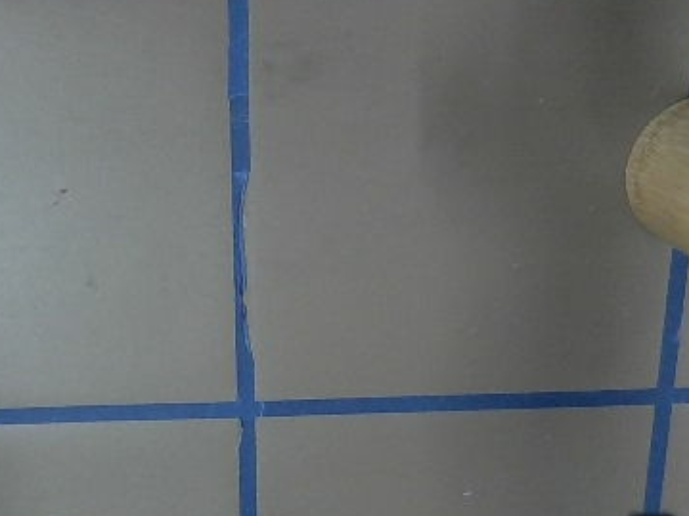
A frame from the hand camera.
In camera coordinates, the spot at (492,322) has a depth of five hundred four millimetres.
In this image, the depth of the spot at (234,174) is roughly four hundred sixty-three millimetres.
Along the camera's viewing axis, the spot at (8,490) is five hundred ten millimetres out.
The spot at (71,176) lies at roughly four hundred fifty-six millimetres from the camera.
